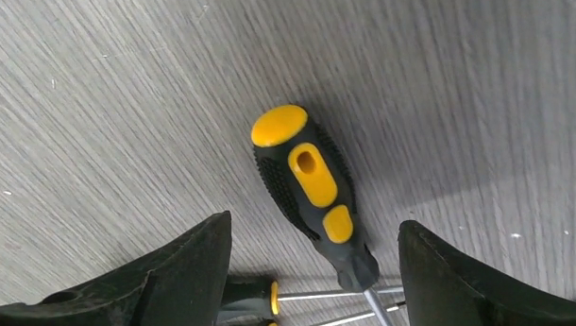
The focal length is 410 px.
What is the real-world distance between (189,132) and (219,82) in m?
0.02

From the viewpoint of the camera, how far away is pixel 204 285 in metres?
0.11

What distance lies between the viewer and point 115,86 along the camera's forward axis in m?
0.14

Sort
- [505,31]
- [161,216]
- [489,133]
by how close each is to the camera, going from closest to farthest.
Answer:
[505,31], [489,133], [161,216]

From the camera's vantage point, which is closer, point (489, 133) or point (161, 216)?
point (489, 133)

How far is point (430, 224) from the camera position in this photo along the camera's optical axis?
0.16m

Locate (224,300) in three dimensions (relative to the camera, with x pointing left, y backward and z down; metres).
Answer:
(0.027, -0.177, 0.060)

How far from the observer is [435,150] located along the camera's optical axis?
0.14 metres

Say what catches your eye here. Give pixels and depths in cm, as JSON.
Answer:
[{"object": "yellow-and-black-handled screwdriver", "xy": [311, 175], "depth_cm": 12.2}]

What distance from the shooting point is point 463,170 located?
144 millimetres

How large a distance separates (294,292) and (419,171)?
8.8 cm

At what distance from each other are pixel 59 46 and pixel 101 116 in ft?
0.08

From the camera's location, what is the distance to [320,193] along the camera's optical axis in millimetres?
125

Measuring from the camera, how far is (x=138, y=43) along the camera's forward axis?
0.413 ft

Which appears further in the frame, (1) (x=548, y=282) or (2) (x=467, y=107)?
(1) (x=548, y=282)

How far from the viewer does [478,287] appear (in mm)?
77

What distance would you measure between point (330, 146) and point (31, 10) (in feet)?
0.31

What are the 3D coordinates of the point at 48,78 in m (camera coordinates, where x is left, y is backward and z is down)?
(0.075, -0.135, -0.026)
